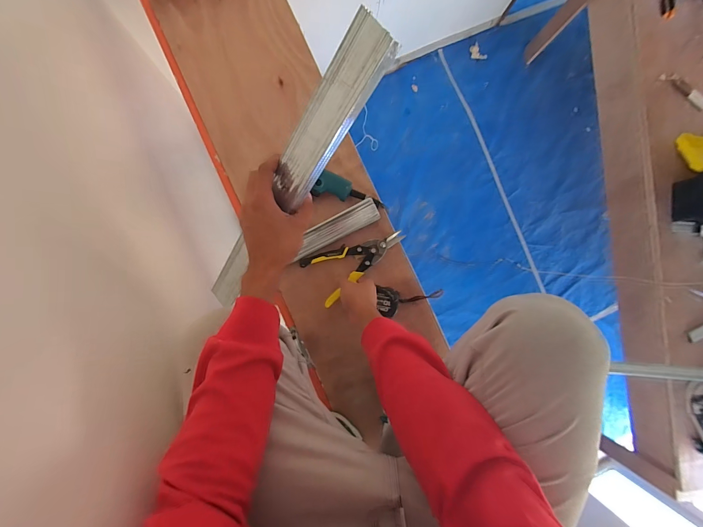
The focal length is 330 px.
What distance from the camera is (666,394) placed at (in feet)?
4.895

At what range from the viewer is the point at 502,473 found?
290 mm

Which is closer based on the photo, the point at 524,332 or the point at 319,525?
the point at 524,332

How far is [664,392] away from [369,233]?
1.703 m

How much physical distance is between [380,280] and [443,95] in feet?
6.138

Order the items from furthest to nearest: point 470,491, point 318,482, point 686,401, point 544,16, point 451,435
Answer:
1. point 544,16
2. point 686,401
3. point 318,482
4. point 451,435
5. point 470,491

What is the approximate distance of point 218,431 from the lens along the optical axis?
0.331 metres

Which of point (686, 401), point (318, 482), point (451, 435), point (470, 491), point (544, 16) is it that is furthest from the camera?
point (544, 16)

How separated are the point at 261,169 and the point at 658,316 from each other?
1879 mm

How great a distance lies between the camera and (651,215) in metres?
1.480

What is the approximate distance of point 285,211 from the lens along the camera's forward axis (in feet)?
1.376

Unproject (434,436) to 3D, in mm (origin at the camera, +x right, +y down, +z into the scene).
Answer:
(84, 175, 330)

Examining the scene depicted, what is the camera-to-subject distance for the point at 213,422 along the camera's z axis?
332 millimetres

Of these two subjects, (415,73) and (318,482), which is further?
(415,73)

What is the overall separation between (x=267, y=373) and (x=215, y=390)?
0.185ft

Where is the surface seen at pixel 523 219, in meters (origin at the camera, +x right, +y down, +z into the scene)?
(1.167, -0.300, 2.213)

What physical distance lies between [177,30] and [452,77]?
1881 millimetres

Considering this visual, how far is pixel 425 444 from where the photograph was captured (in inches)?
13.18

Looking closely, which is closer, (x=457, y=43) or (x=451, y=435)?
(x=451, y=435)

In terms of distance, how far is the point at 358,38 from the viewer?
0.318m

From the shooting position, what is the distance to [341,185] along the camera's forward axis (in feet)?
2.370

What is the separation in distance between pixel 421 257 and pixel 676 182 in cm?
123.7

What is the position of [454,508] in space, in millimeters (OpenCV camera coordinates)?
(88, 209, 280)
